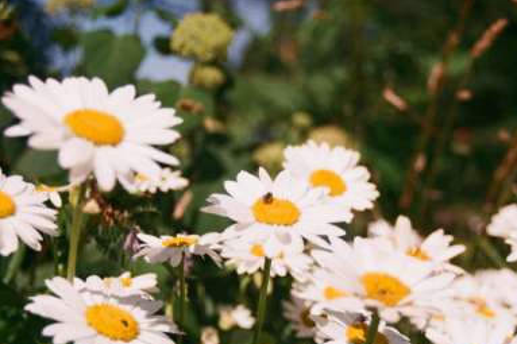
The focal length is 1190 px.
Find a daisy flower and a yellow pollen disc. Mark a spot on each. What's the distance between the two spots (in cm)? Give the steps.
Daisy flower: at (93, 127), depth ≈ 45.4 cm
Yellow pollen disc: at (95, 126), depth ≈ 45.5 cm
Gap across the image ≈ 0.1 cm
Depth gap = 45.5 - 45.4 = 0.1 cm
Straight-line distance = √(gap across the image² + depth gap²) = √(0.1² + 0.1²) = 0.1 cm
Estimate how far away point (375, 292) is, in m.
0.455
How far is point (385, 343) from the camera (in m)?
0.516
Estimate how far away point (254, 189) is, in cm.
53.5
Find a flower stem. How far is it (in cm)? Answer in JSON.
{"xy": [255, 336], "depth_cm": 51.2}
